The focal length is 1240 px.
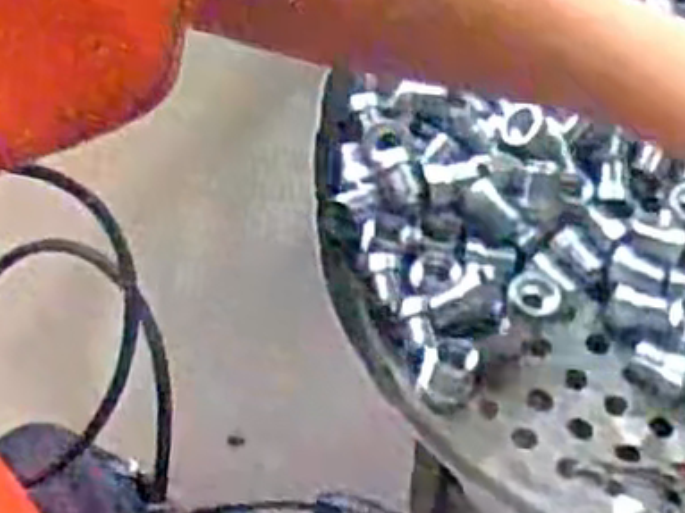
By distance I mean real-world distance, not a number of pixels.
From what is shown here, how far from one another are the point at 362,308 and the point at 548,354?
3.11 inches

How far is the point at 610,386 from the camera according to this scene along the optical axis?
0.49 metres

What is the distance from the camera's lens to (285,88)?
831mm

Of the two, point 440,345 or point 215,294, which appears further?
point 215,294

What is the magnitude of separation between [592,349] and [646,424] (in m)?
0.04

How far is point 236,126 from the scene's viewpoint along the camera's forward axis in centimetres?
84.7

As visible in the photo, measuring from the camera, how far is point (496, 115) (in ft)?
1.82

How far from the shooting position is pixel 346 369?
82.1 cm

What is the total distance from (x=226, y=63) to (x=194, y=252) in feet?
0.42

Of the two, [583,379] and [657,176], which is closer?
[583,379]

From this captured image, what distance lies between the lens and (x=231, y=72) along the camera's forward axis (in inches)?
32.93

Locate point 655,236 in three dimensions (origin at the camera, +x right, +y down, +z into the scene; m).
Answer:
(0.136, -0.009, 0.531)

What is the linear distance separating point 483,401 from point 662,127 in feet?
0.44

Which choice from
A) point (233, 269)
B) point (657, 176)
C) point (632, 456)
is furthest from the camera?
point (233, 269)

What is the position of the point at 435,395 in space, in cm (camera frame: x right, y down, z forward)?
(3.6, 5.3, 47.4)

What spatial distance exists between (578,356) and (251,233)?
14.47 inches

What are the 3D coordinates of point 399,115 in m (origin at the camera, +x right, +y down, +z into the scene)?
(0.025, -0.061, 0.538)

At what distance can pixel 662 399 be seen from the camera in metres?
0.49

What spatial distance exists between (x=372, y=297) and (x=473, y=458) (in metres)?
0.08

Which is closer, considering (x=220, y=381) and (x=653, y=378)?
(x=653, y=378)

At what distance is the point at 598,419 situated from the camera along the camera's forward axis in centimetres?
48.8

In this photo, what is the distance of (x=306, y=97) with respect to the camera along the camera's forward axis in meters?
0.83

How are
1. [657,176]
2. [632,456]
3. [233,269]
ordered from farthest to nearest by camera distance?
[233,269], [657,176], [632,456]
